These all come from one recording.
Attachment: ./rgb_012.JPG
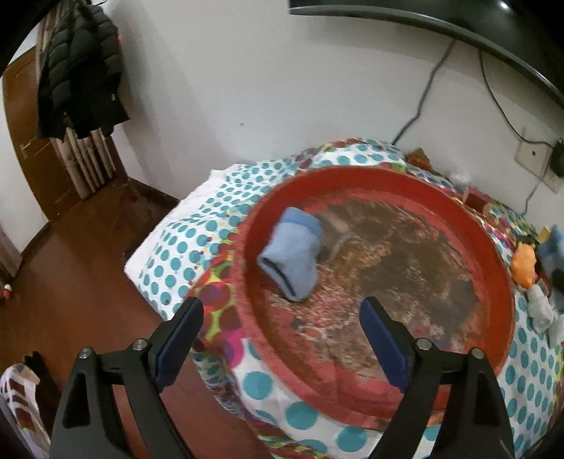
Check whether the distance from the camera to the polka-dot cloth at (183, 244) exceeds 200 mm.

Yes.

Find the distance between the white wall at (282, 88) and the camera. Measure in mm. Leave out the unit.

460

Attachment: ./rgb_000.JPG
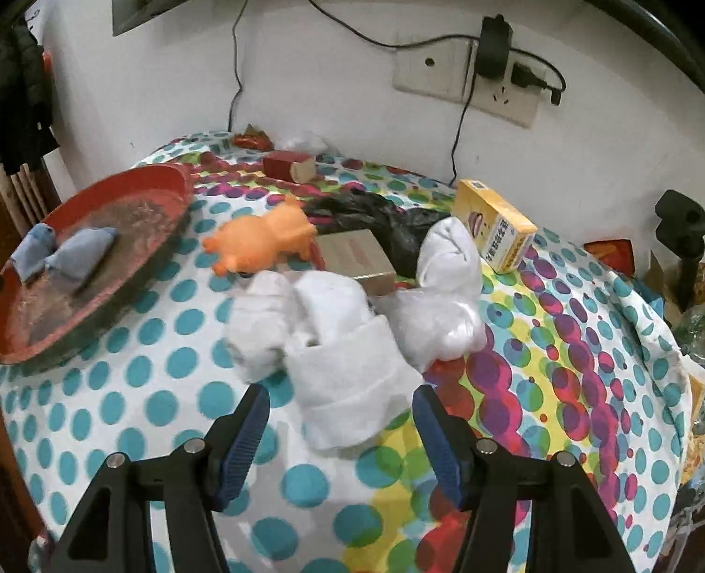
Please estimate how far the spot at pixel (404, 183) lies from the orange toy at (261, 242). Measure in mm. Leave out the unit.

222

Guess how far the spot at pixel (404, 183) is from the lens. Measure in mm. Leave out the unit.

343

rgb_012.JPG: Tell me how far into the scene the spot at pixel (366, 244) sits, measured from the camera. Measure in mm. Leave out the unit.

241

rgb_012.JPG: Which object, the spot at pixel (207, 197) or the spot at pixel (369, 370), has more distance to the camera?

spot at pixel (207, 197)

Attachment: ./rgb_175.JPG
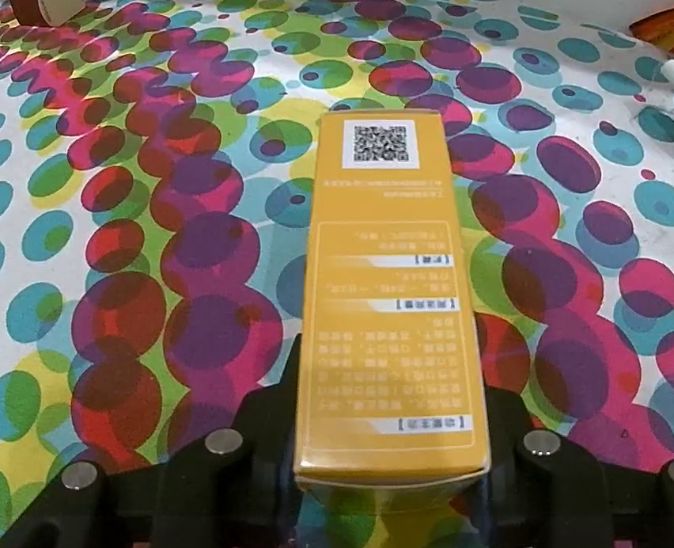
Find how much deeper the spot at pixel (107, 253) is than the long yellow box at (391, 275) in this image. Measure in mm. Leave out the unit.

70

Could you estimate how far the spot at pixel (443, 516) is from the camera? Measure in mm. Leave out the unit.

107

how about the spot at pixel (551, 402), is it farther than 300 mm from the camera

No.

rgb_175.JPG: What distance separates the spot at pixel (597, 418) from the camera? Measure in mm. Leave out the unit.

117

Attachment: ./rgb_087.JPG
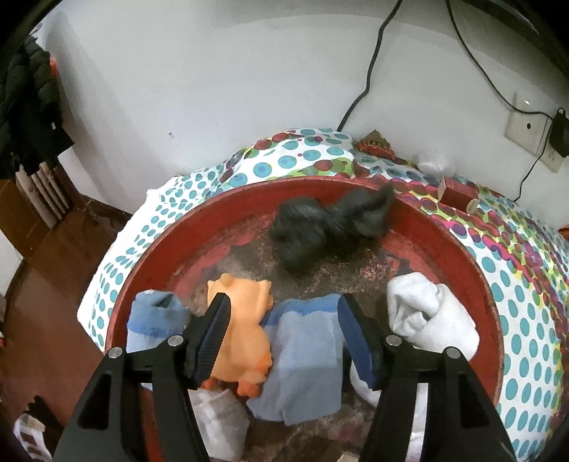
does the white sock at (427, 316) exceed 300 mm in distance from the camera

No.

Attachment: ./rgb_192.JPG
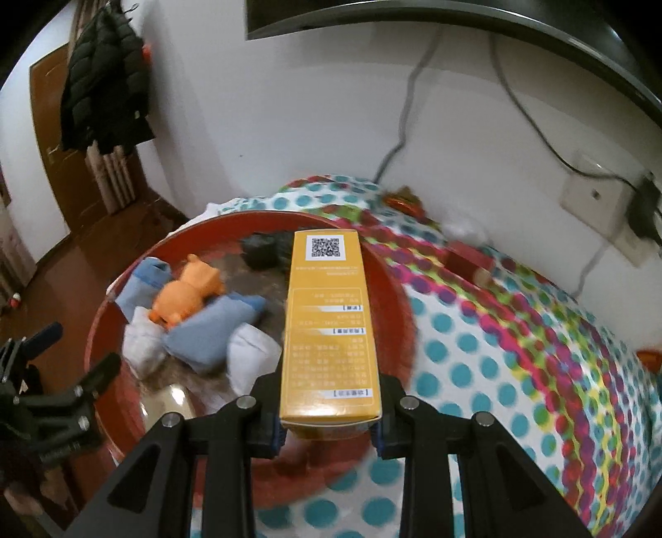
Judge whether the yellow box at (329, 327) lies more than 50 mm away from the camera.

Yes.

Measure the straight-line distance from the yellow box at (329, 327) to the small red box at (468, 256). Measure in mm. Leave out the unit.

253

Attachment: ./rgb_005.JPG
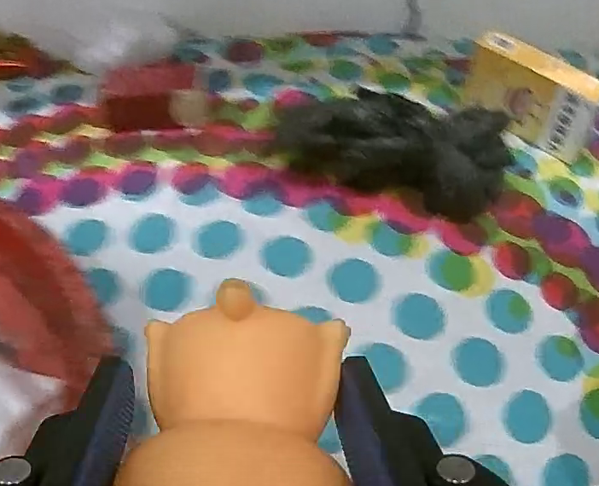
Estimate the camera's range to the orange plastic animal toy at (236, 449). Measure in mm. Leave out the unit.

84

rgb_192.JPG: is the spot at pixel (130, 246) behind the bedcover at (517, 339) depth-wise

Yes.

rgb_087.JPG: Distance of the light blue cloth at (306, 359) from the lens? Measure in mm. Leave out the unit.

116

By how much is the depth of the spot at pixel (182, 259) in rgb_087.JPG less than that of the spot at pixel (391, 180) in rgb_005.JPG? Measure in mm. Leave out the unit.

77

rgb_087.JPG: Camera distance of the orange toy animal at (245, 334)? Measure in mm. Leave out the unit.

123

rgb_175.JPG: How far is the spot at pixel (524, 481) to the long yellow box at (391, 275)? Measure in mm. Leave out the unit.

43

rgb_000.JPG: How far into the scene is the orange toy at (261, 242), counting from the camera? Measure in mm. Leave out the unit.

192

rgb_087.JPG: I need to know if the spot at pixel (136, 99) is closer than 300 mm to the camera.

No.

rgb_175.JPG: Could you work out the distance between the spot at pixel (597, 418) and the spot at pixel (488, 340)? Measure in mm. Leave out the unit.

39

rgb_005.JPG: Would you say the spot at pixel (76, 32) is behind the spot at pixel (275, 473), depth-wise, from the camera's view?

Yes.

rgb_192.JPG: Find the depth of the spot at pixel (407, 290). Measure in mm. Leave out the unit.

270

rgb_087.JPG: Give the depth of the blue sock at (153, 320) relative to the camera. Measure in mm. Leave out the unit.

122

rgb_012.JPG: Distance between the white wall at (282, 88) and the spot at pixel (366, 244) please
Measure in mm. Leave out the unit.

459

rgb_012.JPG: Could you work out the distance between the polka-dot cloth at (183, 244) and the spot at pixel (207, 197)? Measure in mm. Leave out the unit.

223

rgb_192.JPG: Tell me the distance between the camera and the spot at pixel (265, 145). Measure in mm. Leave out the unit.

549

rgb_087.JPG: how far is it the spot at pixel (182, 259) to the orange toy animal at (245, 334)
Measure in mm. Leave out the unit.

121

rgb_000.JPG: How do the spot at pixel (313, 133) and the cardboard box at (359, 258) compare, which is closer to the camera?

cardboard box at (359, 258)

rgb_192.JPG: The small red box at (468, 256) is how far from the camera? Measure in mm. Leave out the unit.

269

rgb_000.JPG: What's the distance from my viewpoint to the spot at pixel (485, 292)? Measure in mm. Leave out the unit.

223

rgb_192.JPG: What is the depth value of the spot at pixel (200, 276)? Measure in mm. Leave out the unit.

229

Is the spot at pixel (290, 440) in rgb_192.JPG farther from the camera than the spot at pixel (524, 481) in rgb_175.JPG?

Yes.

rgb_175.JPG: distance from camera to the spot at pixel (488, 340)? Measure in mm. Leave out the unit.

133

